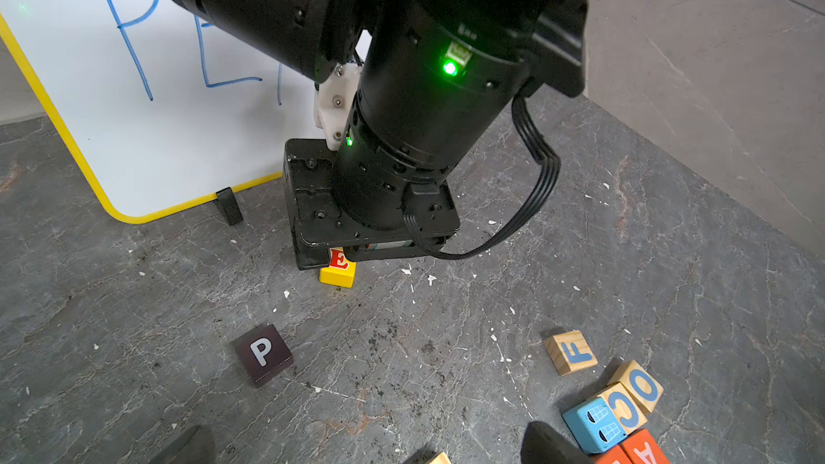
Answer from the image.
Prompt: Is pulling the yellow block at (338, 274) to the left in the photo a way to move it away from the plain wooden block at (566, 347)?
Response: yes

Prompt: Exchanging the plain wooden block at (566, 347) with the yellow block at (338, 274), does the yellow block at (338, 274) travel toward the image's left or right side?
Response: right

